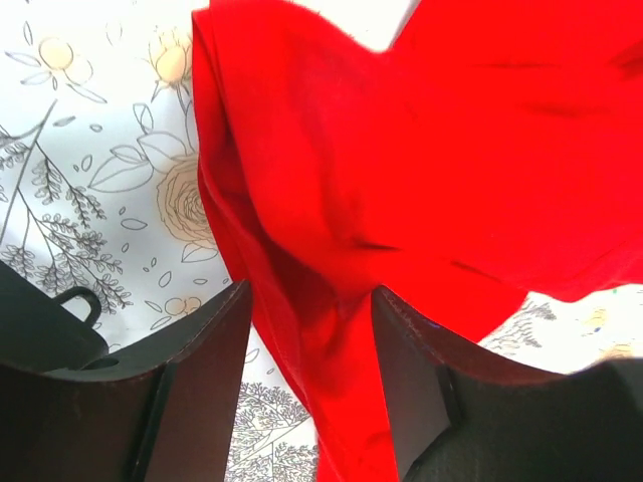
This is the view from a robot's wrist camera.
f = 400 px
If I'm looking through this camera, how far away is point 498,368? 7.1 centimetres
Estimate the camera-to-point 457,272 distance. 17.7 centimetres
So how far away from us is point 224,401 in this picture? 10.4 centimetres
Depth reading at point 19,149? 14.4 centimetres
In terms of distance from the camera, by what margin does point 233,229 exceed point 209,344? 6.8 centimetres
